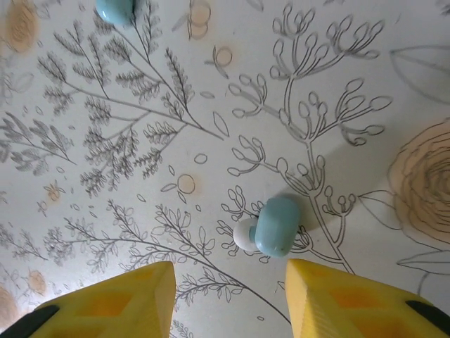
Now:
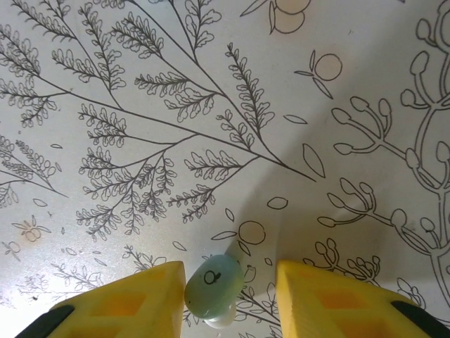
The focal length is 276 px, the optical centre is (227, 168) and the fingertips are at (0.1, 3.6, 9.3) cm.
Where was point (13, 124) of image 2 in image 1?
[49, 115]
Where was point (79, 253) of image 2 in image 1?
[81, 208]
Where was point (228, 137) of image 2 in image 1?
[168, 112]
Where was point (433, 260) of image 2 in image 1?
[312, 201]
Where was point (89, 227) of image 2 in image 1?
[87, 187]
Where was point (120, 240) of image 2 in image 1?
[105, 196]
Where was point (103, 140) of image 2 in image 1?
[97, 121]
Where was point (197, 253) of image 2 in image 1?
[152, 203]
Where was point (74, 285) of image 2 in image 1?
[77, 235]
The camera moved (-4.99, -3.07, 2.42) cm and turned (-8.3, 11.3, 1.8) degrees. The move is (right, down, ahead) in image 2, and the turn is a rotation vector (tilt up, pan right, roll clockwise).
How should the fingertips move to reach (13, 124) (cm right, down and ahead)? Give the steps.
Same point in image 1: (49, 115)
Lens distortion: small
With the camera's turn undone = (49, 115) rotated by (8.3, -11.3, -1.8) degrees = (-54, 66)
Parallax in x = -54 − 13 = -67 px
Pixels from centre = -54 − 227 = -281 px
Depth = (focal length × move right − pixels from centre × move ahead) / parallax = (276 × (-4.99) − (-281) × 2.42) / (-67) = (-1377.24 − (-680.02)) / (-67) = -697.22 / (-67) = 10.4 cm
Right of the camera = (x − centre x) × depth / focal length = (13 − 227) × 10.4 / 276 = -8.1 cm
Down from the camera = (y − centre y) × depth / focal length = (124 − 168) × 10.4 / 276 = -1.7 cm
Offset = (right, down, depth) − fingertips = (-8.1, -1.7, 10.4) − (0.1, 3.6, 9.3) = (-8.2, -5.3, 1.1) cm
Between the fingers? no
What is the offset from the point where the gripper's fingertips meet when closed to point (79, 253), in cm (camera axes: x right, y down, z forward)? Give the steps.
Same point in image 1: (81, 208)
Lens distortion: small
With the camera's turn undone = (81, 208) rotated by (8.3, -11.3, -1.8) degrees = (6, 176)
Parallax in y = 176 − 253 = -77 px
Pixels from centre = 176 − 168 = 8 px
Depth = (focal length × move down − pixels from centre × move ahead) / parallax = (276 × (-3.07) − 8 × 2.42) / (-77) = (-847.32 − 19.36) / (-77) = -866.68 / (-77) = 11.3 cm
Right of the camera = (x − centre x) × depth / focal length = (79 − 227) × 11.3 / 276 = -6.1 cm
Down from the camera = (y − centre y) × depth / focal length = (253 − 168) × 11.3 / 276 = 3.5 cm
Offset = (right, down, depth) − fingertips = (-6.1, 3.5, 11.3) − (0.1, 3.6, 9.3) = (-6.2, -0.1, 2.0) cm
Between the fingers? no
